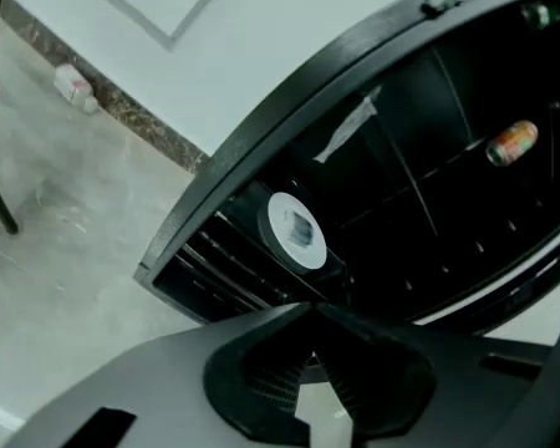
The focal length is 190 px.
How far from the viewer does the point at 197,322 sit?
372 mm

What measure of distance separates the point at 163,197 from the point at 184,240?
0.34m

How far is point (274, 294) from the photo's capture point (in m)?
0.48

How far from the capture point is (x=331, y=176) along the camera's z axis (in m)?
0.42

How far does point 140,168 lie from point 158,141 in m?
0.11

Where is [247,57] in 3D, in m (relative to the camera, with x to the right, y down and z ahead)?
(-0.086, -0.367, 0.336)

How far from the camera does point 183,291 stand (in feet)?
1.12

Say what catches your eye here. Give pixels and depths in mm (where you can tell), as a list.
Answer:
- red-labelled jar [513,141]
- plate [295,228]: 304 mm

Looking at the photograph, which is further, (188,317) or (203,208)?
(188,317)

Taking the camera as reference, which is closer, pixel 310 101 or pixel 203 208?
pixel 310 101

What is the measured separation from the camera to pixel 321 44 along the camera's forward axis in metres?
0.30

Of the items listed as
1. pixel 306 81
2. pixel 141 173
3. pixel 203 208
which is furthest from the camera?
pixel 141 173

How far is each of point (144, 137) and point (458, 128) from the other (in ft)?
2.67

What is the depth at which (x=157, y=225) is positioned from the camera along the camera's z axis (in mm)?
423

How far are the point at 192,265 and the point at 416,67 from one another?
547 mm

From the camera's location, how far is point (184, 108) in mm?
425

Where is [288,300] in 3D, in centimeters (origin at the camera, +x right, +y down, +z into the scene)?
(1.9, 20.7, 49.1)

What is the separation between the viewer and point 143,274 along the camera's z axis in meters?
0.28
